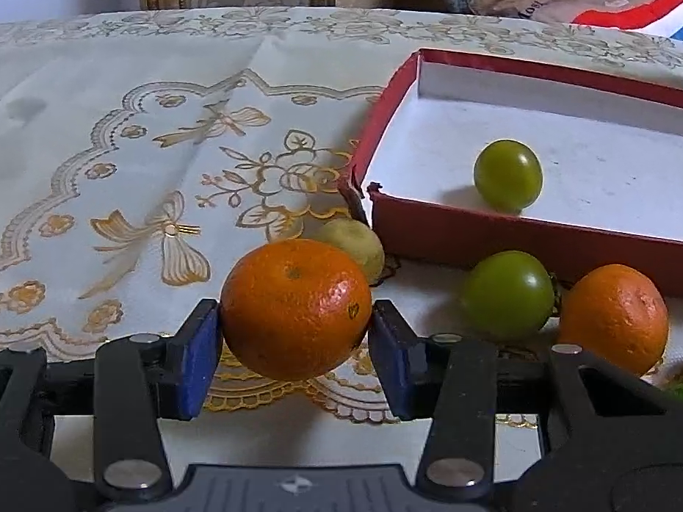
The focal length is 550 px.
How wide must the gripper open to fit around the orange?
About 3.9 cm across.

